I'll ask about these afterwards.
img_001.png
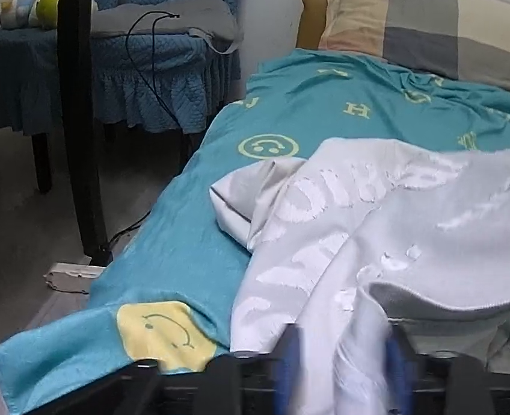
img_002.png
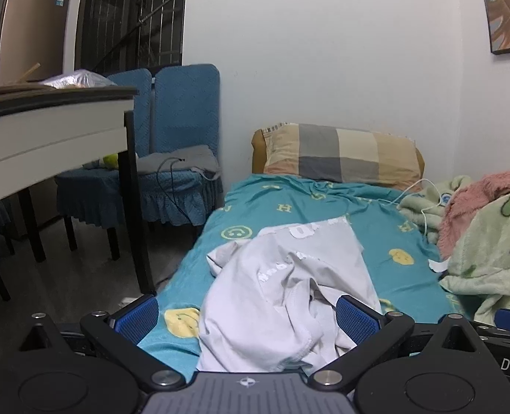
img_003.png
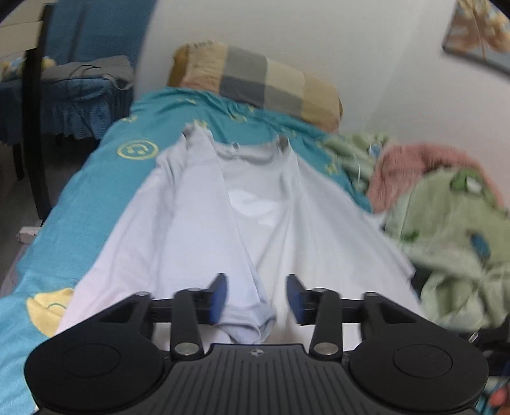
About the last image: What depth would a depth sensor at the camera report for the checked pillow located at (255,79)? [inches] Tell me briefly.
30.9 in or so.
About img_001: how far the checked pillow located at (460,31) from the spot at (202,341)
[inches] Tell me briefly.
Straight line: 36.9 in.
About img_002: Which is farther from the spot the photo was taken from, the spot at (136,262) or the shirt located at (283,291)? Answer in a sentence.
The spot at (136,262) lies farther out.
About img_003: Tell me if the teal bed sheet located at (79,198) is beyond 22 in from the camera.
Nope
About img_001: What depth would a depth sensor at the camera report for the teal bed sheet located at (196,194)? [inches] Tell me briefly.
18.4 in.
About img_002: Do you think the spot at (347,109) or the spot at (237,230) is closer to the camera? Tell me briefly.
Going with the spot at (237,230).
